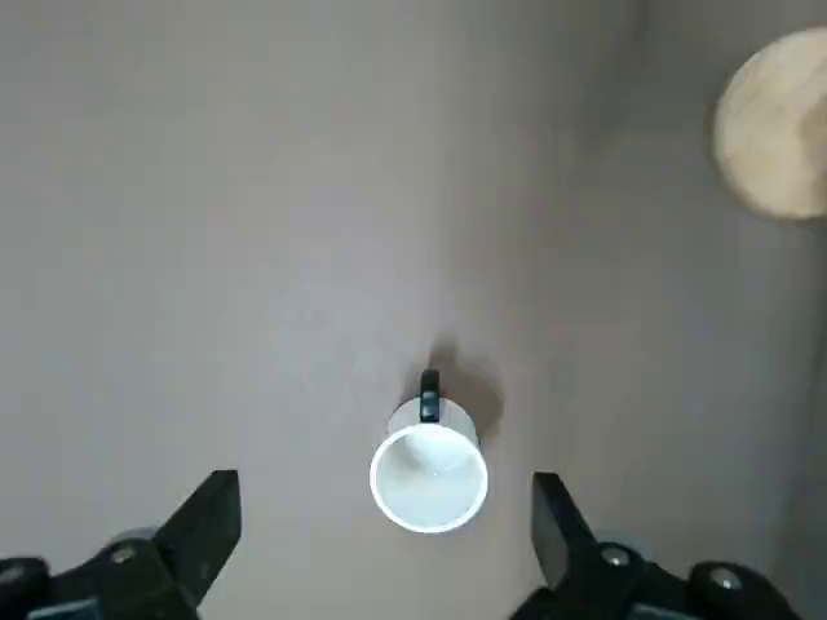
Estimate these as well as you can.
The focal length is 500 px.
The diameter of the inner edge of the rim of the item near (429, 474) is 88mm.
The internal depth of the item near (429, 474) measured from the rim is 83mm.
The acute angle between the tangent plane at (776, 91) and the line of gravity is 84°.
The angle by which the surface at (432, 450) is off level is 9°.
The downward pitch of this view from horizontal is 80°.
